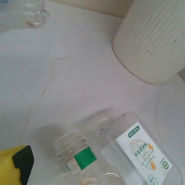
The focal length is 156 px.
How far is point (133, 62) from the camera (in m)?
0.413
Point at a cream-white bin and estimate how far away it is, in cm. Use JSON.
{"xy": [170, 35], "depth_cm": 33.4}
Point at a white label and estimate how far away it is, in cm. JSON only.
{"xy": [142, 154], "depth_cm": 22.9}
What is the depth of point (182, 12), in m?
0.300
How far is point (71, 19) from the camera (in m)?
0.449
